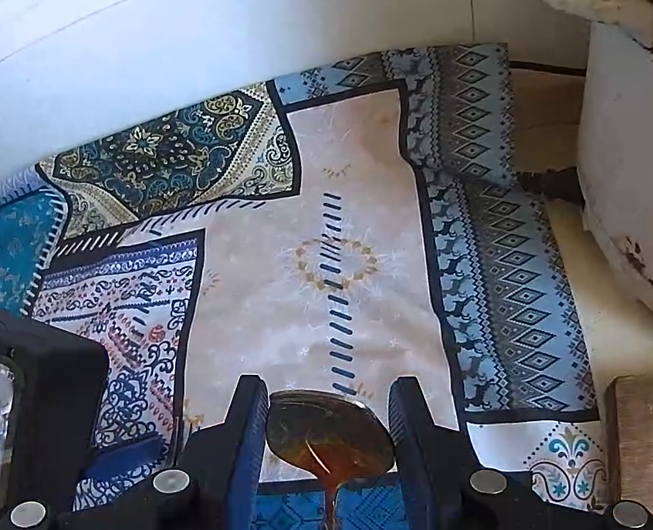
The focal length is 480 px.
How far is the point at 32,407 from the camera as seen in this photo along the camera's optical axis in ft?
0.358

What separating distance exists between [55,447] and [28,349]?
3.0cm

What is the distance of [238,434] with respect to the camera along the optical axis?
3.66 inches

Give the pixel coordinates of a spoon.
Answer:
(327, 444)

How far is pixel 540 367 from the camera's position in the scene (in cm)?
24.1

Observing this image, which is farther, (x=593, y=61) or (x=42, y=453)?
(x=593, y=61)

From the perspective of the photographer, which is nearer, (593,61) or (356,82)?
(593,61)

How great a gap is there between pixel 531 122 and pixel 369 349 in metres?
0.197

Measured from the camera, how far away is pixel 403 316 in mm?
273

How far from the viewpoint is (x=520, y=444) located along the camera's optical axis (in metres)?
0.215

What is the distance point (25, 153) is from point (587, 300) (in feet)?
1.610

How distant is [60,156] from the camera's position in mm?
379

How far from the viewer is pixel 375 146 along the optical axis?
0.357 m

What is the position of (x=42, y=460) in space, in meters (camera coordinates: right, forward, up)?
(-0.081, 0.110, -0.056)

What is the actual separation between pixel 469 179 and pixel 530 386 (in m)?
0.145

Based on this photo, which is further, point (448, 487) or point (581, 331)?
point (581, 331)

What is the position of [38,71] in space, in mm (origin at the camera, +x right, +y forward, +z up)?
(-241, 323, 164)

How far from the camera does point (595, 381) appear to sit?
22.7 centimetres
